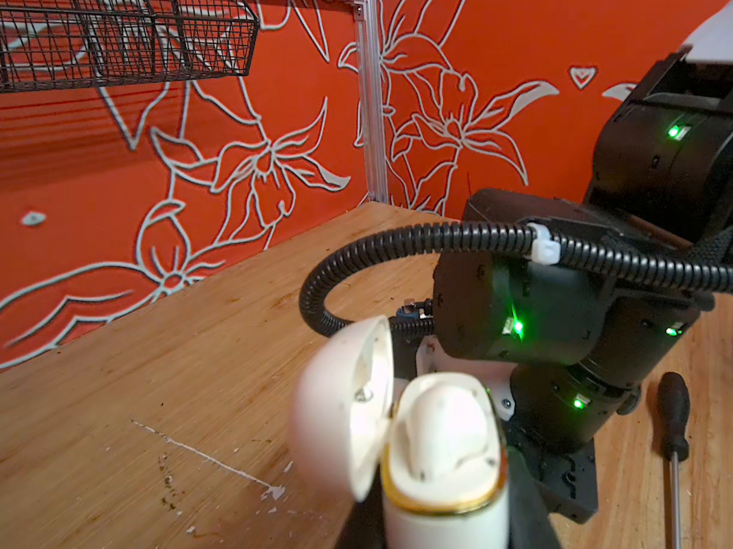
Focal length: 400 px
<question>which of the white charging case at <443, 459> and the spot at pixel <284, 527> does the camera see from farther away
Answer in a sentence.</question>
<answer>When the white charging case at <443, 459> and the spot at pixel <284, 527> are compared by camera distance, the farther is the spot at pixel <284, 527>.</answer>
<question>checking depth order, the spot at pixel <86, 538> or the spot at pixel <641, 65> nearer the camera? Answer in a sentence.</question>
<answer>Checking the spot at pixel <86, 538> against the spot at pixel <641, 65>, the one with less depth is the spot at pixel <86, 538>.</answer>
<question>The spot at pixel <345, 409> — depth? Answer in a sentence.</question>
<answer>The depth of the spot at pixel <345, 409> is 72 millimeters.</answer>
